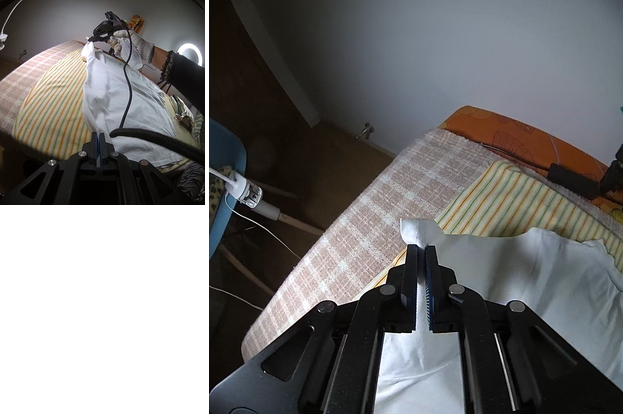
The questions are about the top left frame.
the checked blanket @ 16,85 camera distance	14.8 centimeters
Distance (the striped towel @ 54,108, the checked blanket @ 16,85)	11.5 centimeters
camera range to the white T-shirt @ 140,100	30.9 centimeters
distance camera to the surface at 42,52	26.8 centimeters
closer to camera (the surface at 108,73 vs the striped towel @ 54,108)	The striped towel @ 54,108
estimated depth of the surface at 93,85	23.8 centimeters
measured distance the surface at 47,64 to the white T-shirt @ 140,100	31.7 centimeters
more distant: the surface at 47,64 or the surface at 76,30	The surface at 76,30
